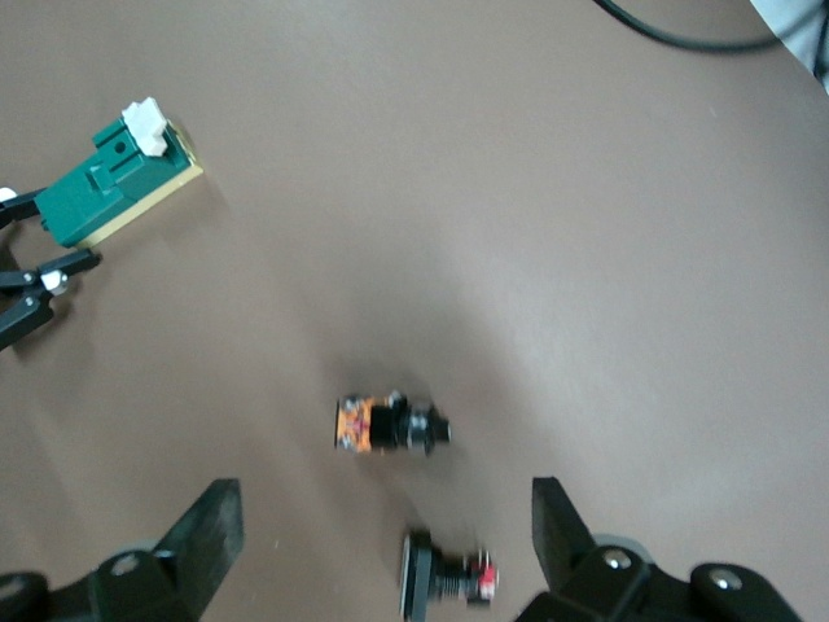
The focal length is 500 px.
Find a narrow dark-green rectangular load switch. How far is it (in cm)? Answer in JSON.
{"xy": [143, 161], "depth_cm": 35.2}
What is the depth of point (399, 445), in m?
0.339
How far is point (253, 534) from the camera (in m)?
0.376
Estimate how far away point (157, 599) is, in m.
0.093
